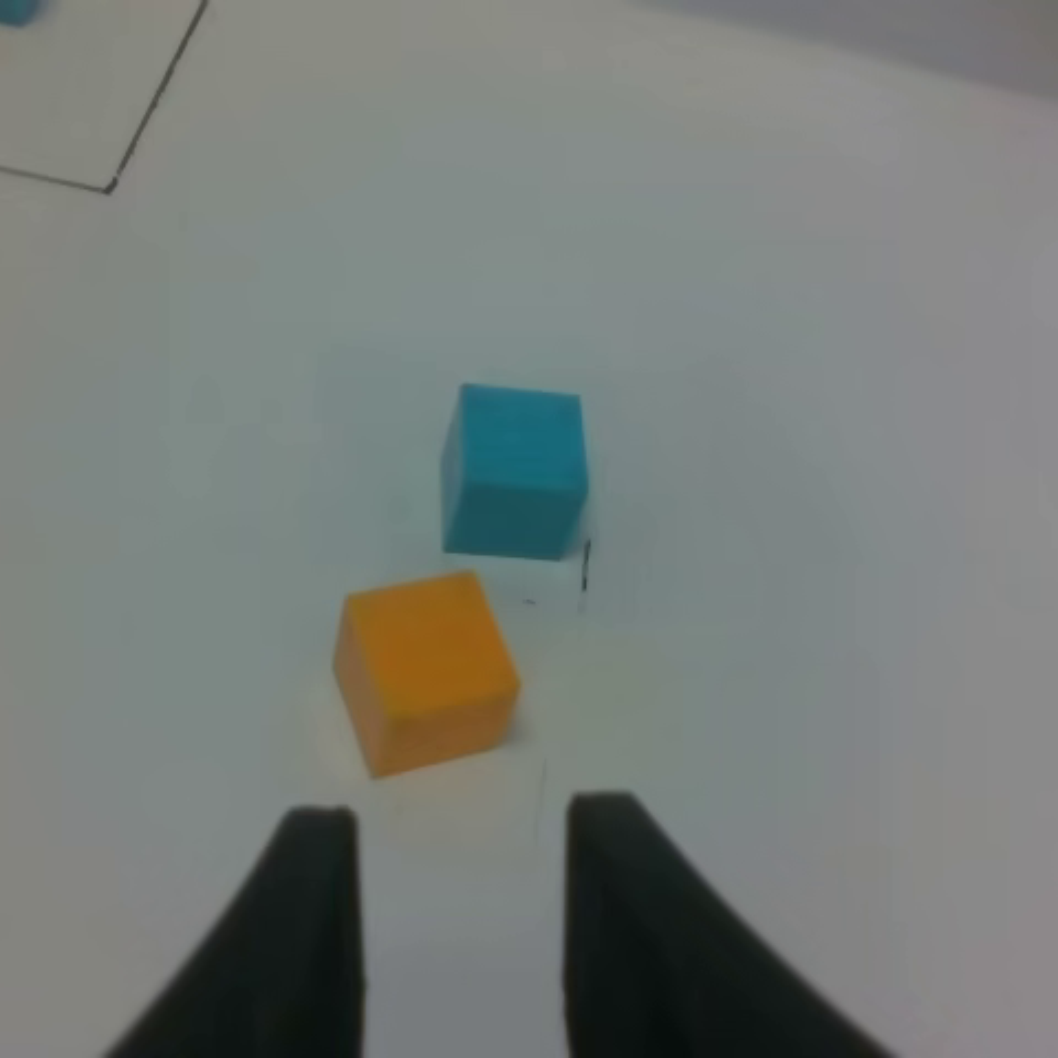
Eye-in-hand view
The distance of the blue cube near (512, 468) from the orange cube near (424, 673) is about 8.1 cm.
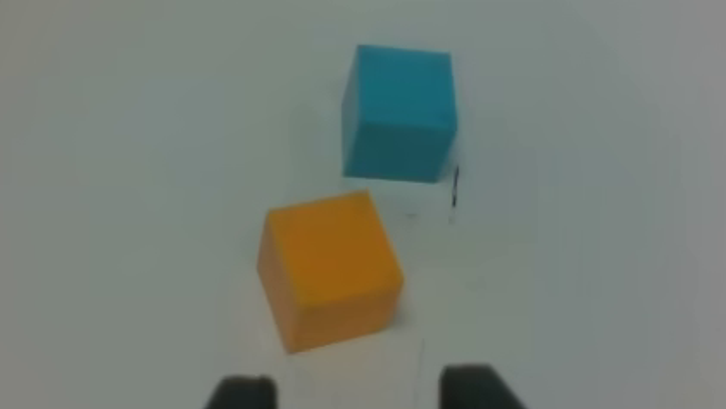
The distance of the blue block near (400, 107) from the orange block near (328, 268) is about 8.2 cm.
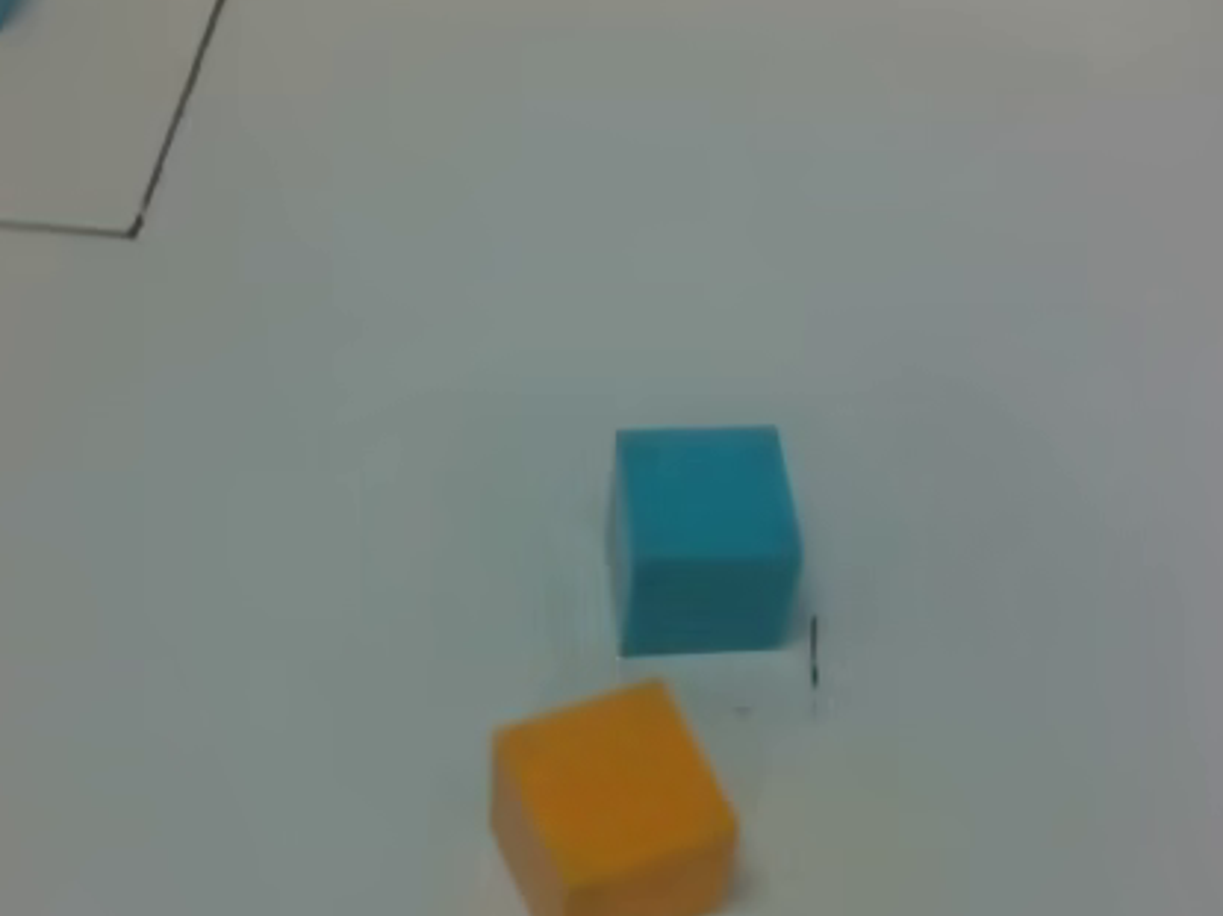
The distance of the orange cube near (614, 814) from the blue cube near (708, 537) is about 7.9 cm.
